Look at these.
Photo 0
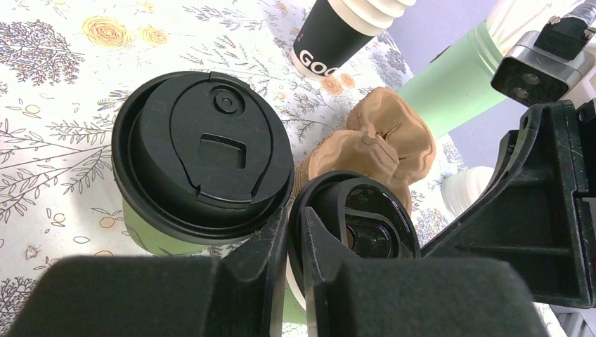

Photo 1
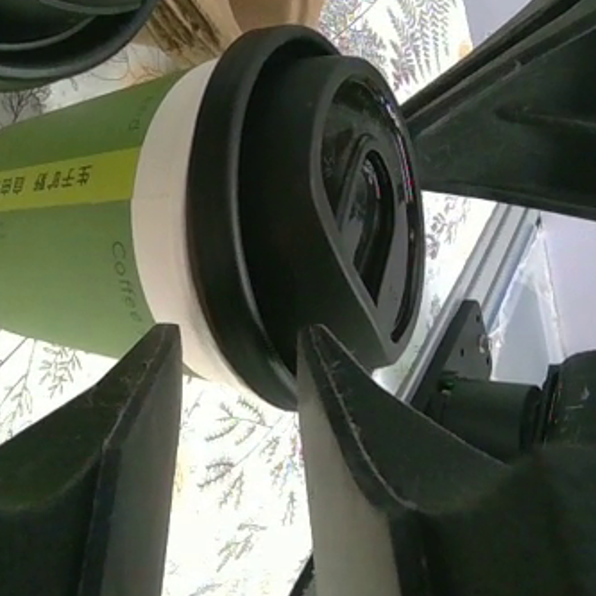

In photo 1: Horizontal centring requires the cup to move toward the right.
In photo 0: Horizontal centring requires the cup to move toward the left.
